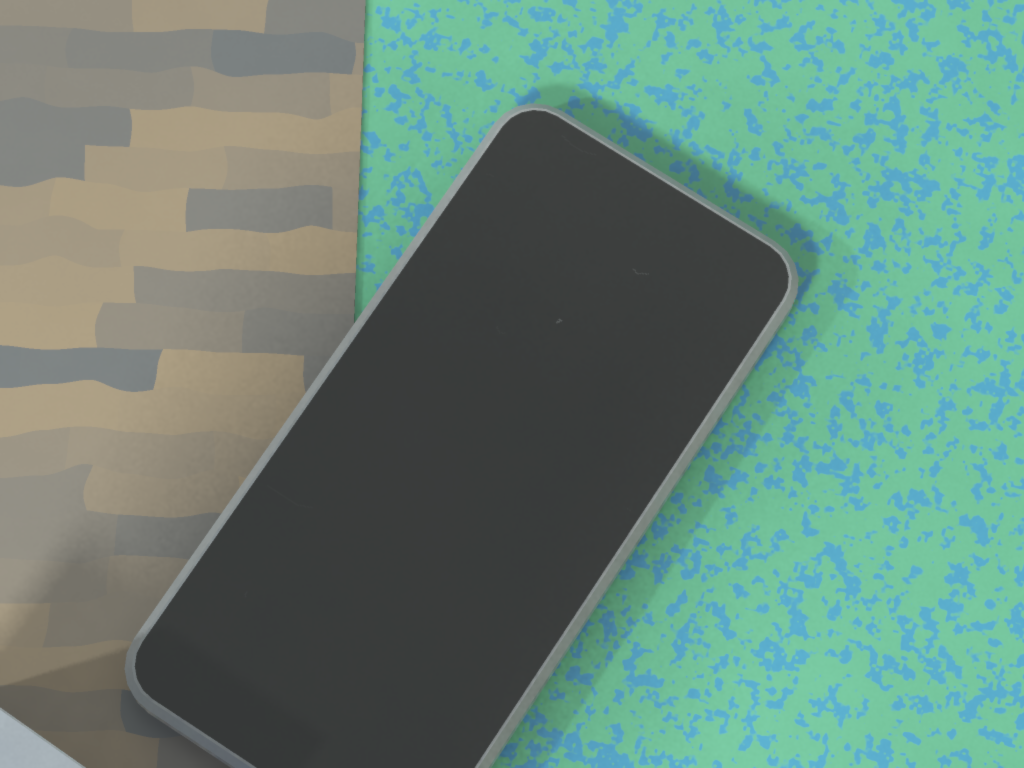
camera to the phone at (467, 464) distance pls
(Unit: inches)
It's 22.3 in away.
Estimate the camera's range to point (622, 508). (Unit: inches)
The depth is 22.3 in.
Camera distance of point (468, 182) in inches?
Approximately 23.0 in.
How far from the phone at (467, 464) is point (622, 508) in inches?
Close to 1.2 in.
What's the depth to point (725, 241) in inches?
Depth: 22.9 in.
